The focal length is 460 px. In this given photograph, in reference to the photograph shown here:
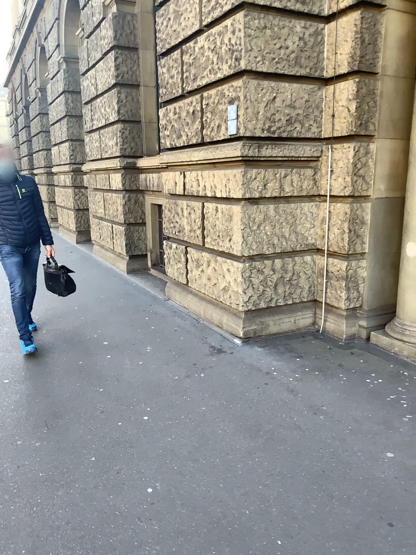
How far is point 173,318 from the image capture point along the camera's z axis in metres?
4.87

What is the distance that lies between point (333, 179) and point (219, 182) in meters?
1.04

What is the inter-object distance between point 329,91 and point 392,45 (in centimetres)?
62

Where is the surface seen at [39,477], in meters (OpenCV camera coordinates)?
(-0.86, 1.05, 2.34)

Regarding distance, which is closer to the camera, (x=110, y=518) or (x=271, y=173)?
(x=110, y=518)

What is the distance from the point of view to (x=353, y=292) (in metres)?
4.20

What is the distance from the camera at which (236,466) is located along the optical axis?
7.96 ft

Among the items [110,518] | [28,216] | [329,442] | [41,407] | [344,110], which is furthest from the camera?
[28,216]

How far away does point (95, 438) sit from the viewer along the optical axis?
269 centimetres

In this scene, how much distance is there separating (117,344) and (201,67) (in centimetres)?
271

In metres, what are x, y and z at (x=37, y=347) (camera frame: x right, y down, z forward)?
(-1.53, 0.68, 4.12)

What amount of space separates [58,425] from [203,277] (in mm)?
2271

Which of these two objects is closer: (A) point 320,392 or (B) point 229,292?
(A) point 320,392

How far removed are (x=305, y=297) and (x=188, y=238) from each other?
139 centimetres

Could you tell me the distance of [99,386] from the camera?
11.0 feet

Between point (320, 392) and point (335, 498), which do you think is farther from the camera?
point (320, 392)

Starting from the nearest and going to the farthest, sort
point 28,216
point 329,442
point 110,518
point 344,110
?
point 110,518 → point 329,442 → point 344,110 → point 28,216

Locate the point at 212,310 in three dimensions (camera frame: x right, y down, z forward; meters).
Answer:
(0.05, 0.40, 4.80)

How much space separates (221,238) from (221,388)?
1567 millimetres

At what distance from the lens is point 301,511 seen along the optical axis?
6.90 ft

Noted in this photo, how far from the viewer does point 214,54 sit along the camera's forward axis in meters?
4.12

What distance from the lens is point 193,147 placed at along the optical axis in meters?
4.59

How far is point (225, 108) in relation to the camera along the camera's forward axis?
4086 mm
